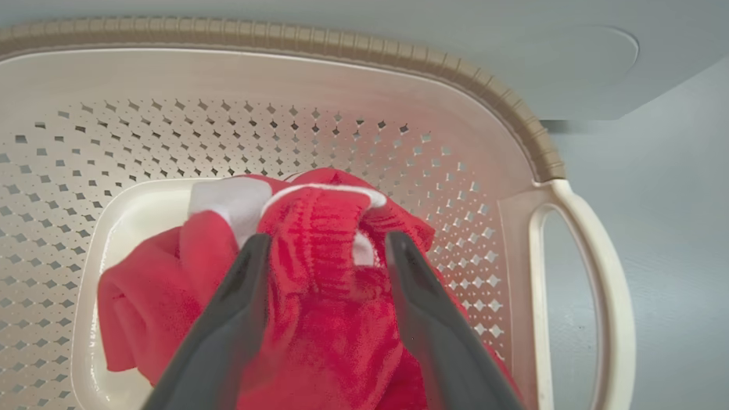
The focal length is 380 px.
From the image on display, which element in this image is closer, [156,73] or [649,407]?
[156,73]

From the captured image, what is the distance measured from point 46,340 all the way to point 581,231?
0.274m

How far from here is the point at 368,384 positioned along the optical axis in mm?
115

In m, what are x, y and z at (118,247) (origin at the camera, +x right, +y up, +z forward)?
(-0.158, -0.028, 0.232)

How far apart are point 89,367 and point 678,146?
1.495 ft

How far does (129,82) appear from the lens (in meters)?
0.176

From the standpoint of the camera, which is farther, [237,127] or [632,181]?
[632,181]

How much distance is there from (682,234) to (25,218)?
0.447 m

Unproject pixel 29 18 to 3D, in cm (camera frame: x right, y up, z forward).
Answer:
(-14.0, 7.9, 14.2)

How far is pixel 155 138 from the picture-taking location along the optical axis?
0.214 meters

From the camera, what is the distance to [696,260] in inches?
11.93

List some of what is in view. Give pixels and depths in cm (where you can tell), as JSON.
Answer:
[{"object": "basket", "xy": [215, 31], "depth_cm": 15.6}, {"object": "clothes", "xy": [324, 339]}]

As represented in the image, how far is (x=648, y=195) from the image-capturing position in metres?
0.308

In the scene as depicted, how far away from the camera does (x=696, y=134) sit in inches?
12.93

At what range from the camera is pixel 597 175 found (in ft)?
0.997

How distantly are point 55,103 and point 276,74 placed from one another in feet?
0.382

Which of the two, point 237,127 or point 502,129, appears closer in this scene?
point 502,129

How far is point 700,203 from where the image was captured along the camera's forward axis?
12.38 inches
